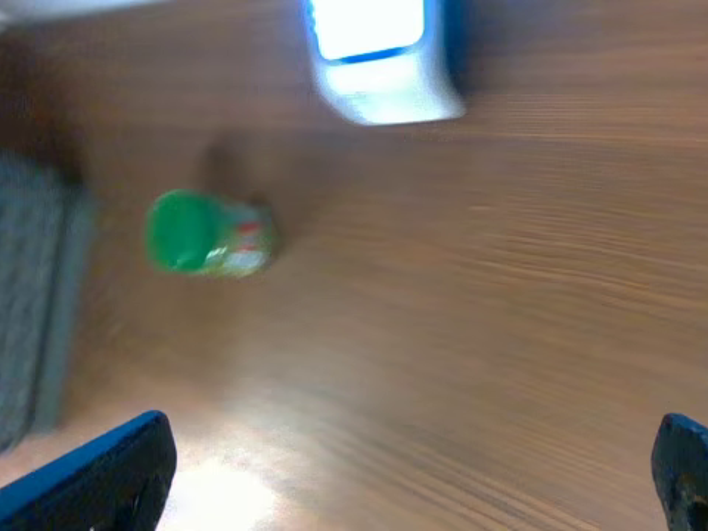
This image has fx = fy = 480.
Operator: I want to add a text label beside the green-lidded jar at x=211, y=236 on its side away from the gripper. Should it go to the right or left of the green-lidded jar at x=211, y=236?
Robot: left
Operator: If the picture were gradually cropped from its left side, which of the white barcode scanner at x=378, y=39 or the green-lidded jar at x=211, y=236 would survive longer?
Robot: the white barcode scanner
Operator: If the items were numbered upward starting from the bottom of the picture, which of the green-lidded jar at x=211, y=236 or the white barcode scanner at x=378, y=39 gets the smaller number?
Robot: the green-lidded jar
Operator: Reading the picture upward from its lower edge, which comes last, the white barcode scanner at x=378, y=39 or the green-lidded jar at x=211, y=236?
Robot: the white barcode scanner
